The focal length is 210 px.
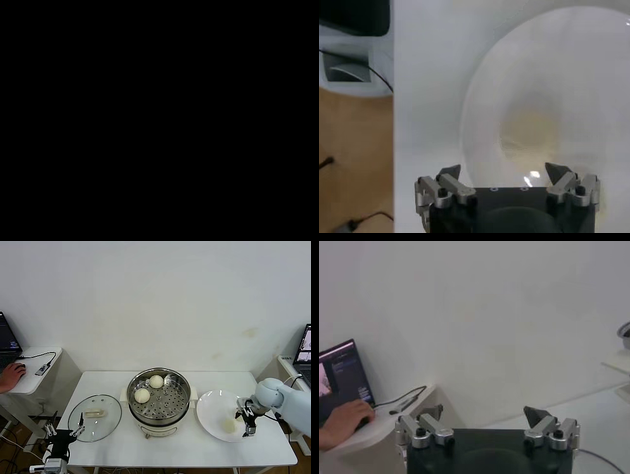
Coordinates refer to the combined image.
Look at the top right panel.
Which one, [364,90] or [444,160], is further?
[364,90]

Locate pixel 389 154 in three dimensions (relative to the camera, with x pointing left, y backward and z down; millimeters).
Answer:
(423, -1086, 190)

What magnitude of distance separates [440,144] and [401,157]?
0.057 metres

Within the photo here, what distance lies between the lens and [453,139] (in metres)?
0.291

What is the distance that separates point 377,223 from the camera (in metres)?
1.108

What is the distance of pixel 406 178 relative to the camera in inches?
11.75

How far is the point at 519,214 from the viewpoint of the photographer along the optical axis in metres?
0.130

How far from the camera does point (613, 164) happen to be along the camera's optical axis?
27.0cm

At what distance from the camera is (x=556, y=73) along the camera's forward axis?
10.58 inches

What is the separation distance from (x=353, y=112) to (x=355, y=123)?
0.187 feet

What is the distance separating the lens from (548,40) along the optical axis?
0.259 metres

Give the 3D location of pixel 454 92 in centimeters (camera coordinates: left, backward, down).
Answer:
(2.7, -28.8, -3.3)

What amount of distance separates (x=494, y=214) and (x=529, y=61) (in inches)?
7.84

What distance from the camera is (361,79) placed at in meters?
0.829

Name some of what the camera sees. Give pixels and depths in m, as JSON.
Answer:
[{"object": "white plate", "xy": [621, 76], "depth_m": 0.262}]

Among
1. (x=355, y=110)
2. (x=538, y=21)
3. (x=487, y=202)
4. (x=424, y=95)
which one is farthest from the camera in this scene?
(x=355, y=110)

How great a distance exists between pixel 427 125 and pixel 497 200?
0.558 ft

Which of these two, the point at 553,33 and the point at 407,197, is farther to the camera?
the point at 407,197
